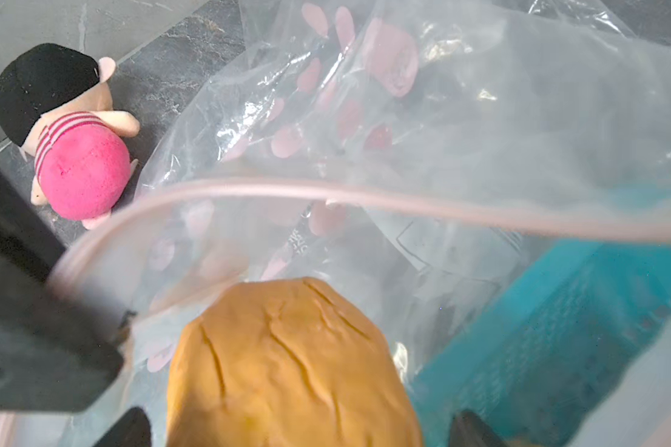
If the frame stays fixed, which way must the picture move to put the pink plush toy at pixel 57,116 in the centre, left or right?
right

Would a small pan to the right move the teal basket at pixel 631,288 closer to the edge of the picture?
no

